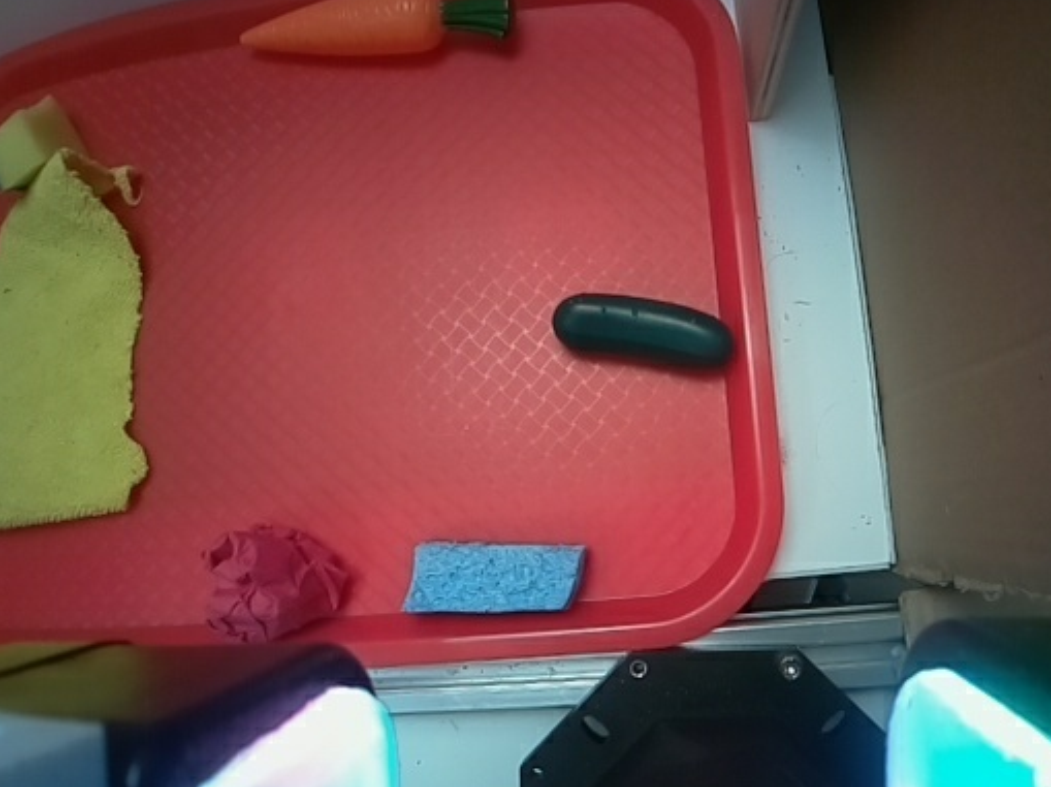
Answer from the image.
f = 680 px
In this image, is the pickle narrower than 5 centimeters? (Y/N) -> Y
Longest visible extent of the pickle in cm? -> That's around 7.3 centimeters.
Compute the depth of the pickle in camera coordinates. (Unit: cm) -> I'd say 27.4 centimeters.
